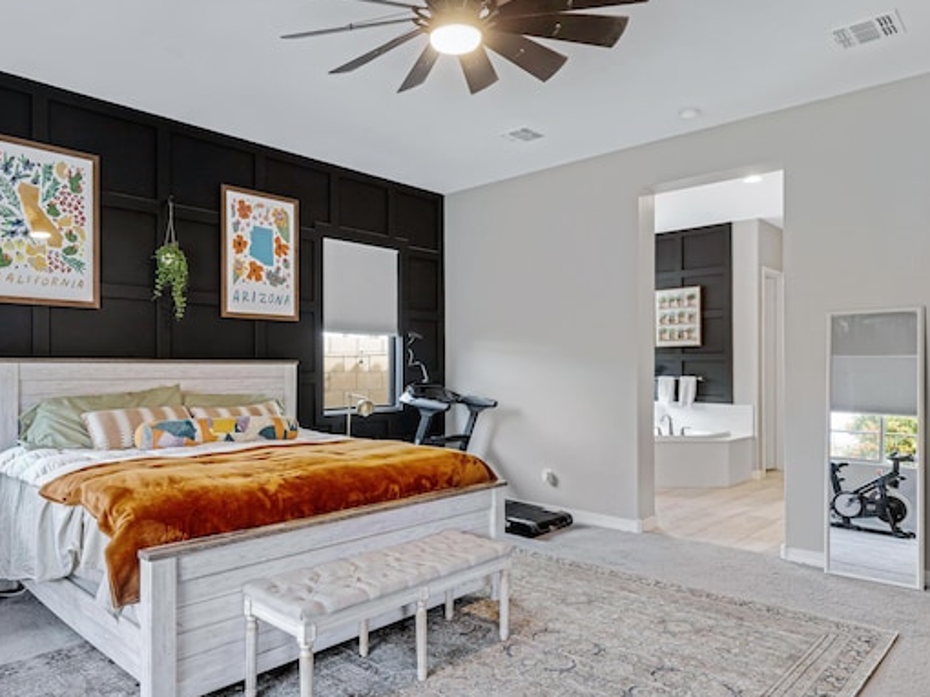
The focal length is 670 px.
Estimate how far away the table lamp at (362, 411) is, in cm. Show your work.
Edge pixels: (359, 394), (349, 436)
Real size ≈ 35.8 cm
Size in pixels = √((359 - 349)² + (436 - 394)²) = 43 px
Depth = focal length · real size / size in pixels = 670 · 35.8 / 43 = 557.8 cm
